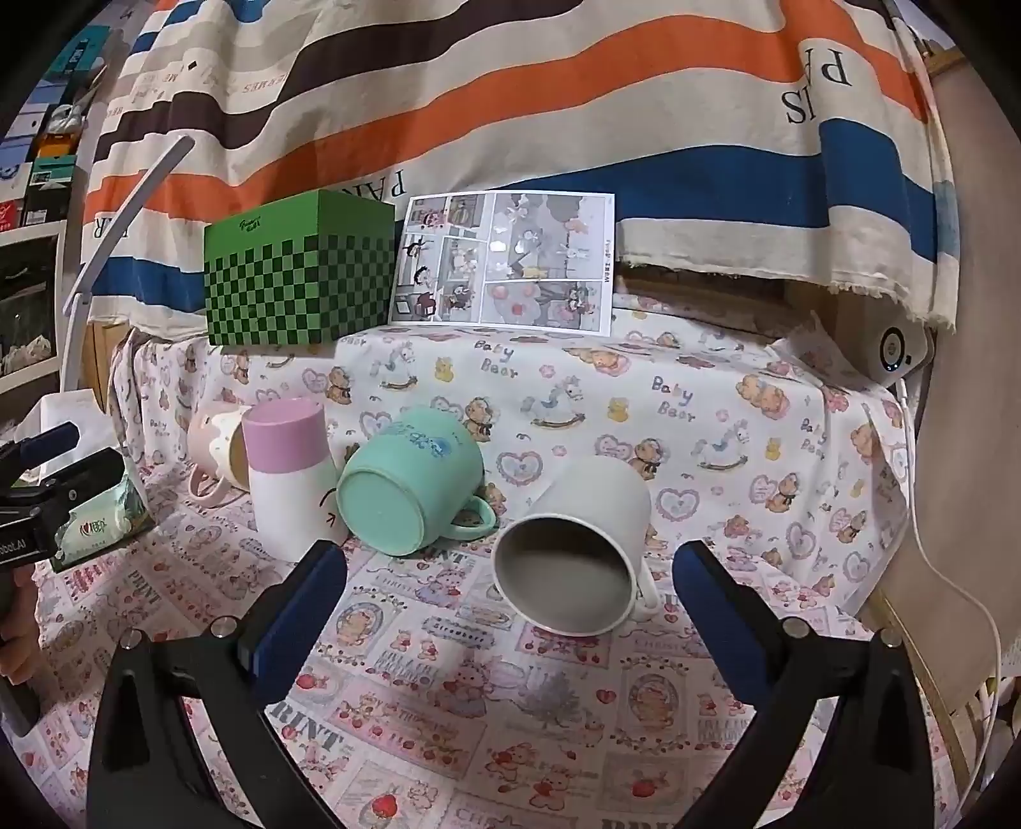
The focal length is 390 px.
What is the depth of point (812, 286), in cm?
31.6
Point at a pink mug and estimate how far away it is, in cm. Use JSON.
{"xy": [217, 453], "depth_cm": 28.8}
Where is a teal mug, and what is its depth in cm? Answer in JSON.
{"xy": [402, 490], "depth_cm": 23.8}
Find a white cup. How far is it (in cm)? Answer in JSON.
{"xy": [572, 568], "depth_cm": 26.8}
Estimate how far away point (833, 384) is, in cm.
24.5
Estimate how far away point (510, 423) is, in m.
0.298
